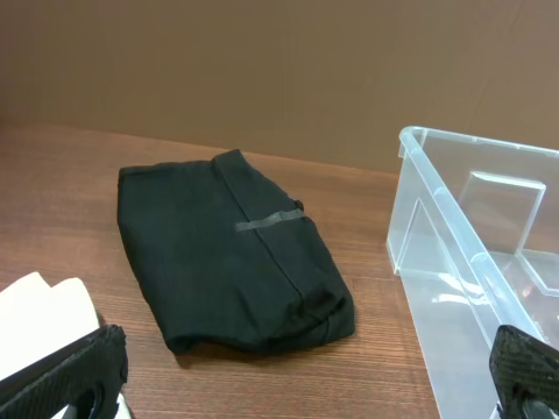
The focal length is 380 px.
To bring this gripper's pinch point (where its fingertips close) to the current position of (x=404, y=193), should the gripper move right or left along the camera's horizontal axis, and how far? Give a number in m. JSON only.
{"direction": "right", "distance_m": 0.117}

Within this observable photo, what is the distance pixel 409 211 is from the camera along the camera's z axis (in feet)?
1.164

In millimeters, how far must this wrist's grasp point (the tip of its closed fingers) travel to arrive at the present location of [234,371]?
205

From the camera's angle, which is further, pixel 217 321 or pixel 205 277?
pixel 205 277

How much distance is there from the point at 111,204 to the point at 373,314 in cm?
31.4

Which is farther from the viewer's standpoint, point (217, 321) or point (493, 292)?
point (217, 321)

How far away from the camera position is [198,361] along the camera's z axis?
28.2 centimetres

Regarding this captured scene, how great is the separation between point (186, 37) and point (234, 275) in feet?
1.243

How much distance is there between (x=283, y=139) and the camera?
60.4 cm

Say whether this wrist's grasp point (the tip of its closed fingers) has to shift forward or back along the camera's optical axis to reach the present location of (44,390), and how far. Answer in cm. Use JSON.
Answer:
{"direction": "back", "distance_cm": 2.4}

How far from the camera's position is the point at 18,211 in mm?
418

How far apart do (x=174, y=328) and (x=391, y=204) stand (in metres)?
0.358

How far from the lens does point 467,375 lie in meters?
0.226

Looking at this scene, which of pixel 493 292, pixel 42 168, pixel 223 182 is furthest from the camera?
pixel 42 168

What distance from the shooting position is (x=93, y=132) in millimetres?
614

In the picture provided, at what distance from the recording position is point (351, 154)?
1.996 feet

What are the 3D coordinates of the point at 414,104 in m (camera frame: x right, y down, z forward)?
(0.204, -0.159, 0.556)

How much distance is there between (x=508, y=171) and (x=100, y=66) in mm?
563

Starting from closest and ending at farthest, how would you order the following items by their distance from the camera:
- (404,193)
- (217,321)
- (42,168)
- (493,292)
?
(493,292)
(217,321)
(404,193)
(42,168)

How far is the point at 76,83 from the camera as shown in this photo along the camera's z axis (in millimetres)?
583

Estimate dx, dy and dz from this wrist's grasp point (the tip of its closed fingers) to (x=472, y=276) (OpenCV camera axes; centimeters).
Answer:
(10.1, 0.4, 11.0)

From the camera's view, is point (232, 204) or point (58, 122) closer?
point (232, 204)

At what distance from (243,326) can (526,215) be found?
1.168 ft

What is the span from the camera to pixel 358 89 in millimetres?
550

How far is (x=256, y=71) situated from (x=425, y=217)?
1.161ft

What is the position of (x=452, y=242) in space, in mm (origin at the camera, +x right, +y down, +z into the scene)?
(113, 22, 237)

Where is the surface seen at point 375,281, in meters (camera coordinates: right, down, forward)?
(0.099, 0.073, 0.380)
